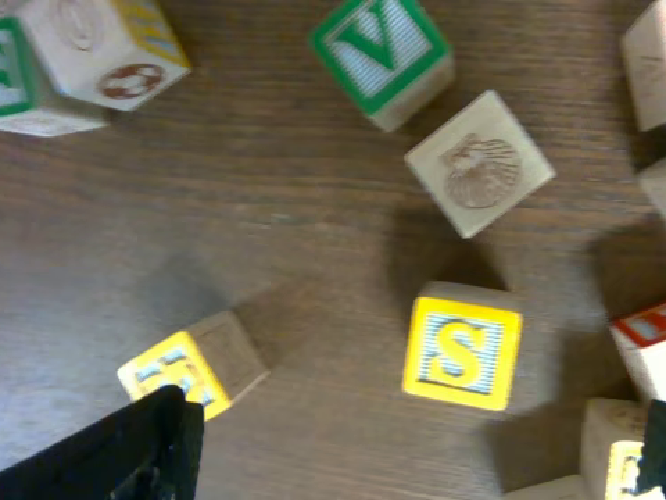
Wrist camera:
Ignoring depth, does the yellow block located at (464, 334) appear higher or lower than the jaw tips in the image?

higher

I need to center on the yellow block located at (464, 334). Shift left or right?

right

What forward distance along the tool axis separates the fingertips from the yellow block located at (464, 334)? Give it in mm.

39 mm

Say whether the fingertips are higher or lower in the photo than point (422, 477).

higher

